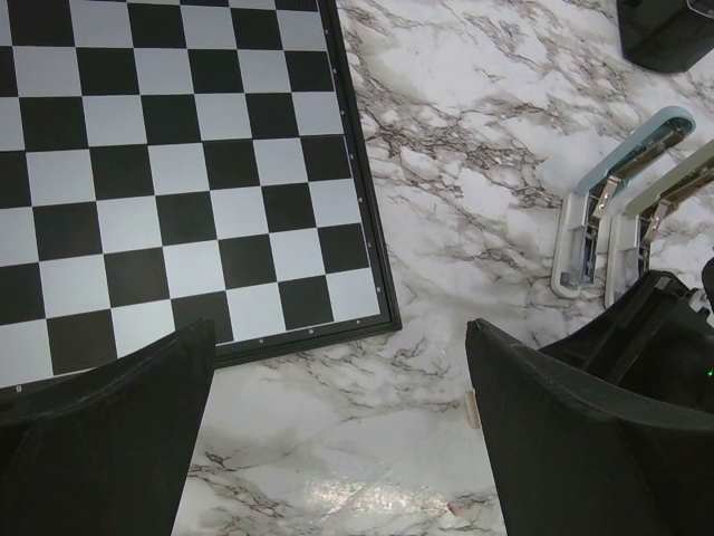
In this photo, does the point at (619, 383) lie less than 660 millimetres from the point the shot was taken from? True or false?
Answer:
True.
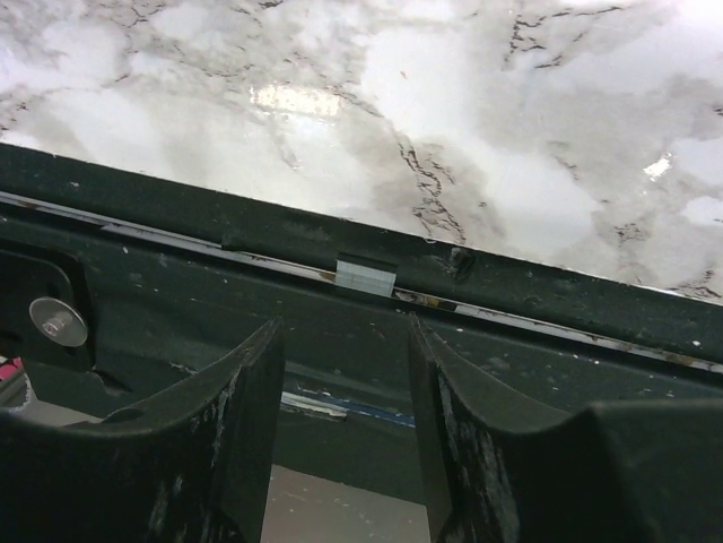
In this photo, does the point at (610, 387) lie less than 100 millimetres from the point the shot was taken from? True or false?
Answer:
False.
